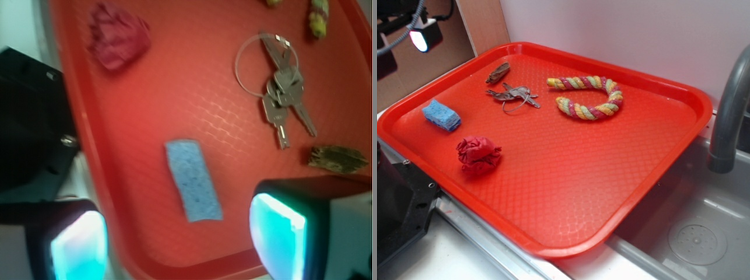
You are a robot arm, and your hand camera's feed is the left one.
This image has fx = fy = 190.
real length of the sponge at 193,180?
~3 in.
I'm curious how wide the sponge at 193,180 is.
~1 in.
